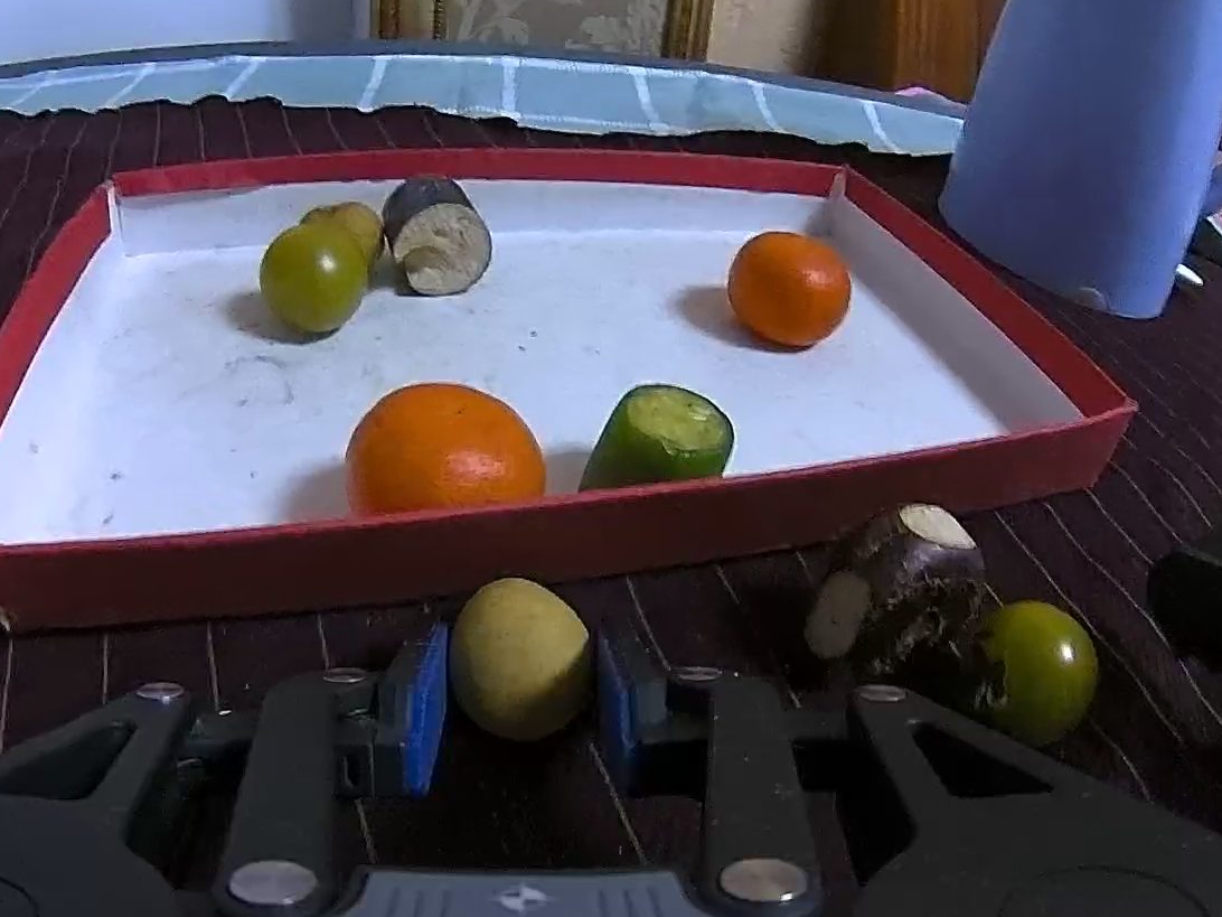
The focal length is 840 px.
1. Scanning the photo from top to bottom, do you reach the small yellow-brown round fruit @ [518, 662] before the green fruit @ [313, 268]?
no
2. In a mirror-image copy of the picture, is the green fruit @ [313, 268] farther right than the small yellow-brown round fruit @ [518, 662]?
yes
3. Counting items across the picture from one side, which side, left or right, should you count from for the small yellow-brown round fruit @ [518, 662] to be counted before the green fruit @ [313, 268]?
right
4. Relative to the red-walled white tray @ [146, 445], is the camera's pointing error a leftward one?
no
